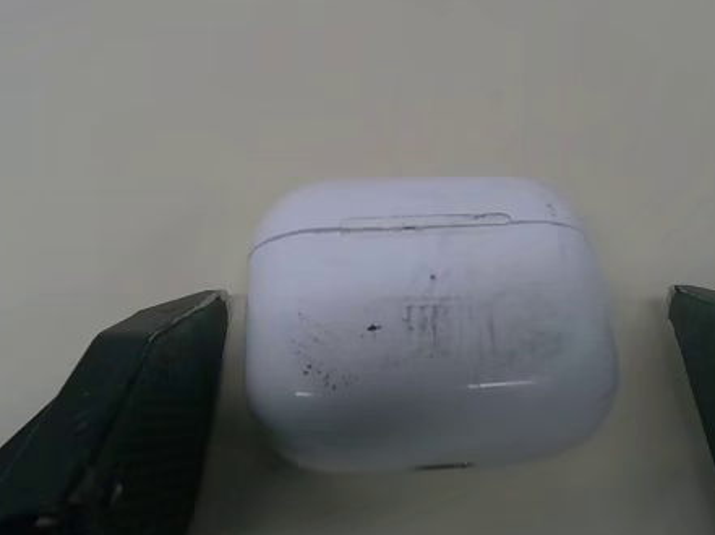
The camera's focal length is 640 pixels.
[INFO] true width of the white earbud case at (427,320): 50 mm
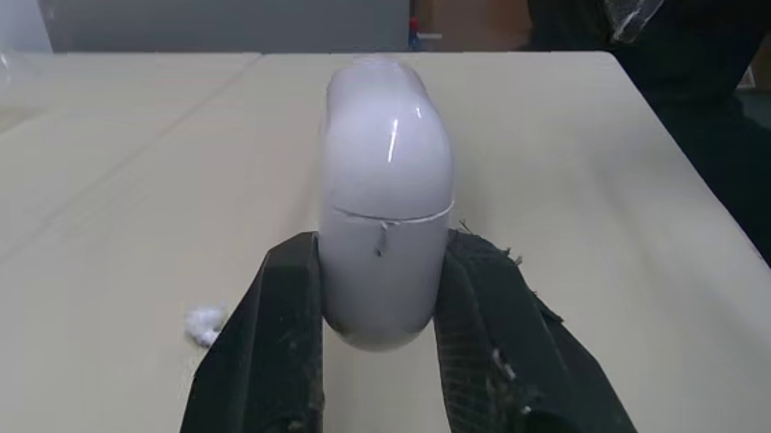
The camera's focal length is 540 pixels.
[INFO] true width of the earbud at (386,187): 19 mm
